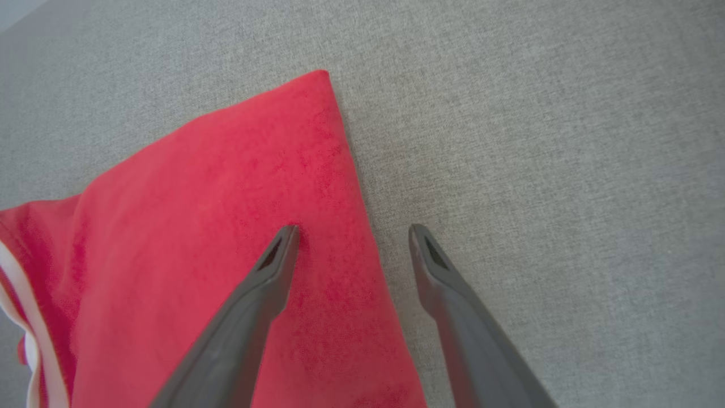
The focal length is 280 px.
Query: Tell me: the point at (539, 349) or the point at (149, 34), which is nearer the camera?
Result: point at (539, 349)
Query: Tell me: the point at (569, 341) or the point at (463, 317), which is nearer the camera?
Result: point at (463, 317)
Query: Tell me: the point at (656, 140) or the point at (113, 183), which is nearer the camera?
Result: point at (656, 140)
Query: How far does the point at (616, 230) lie from the point of view of this shot? Report lengths in mm. Roughly is fine. Just the number.
Result: 105
Query: I'm wondering how far the point at (616, 230) is from the point at (539, 349). Report lengths in mm. Roughly is fine. Just the number.
Result: 56
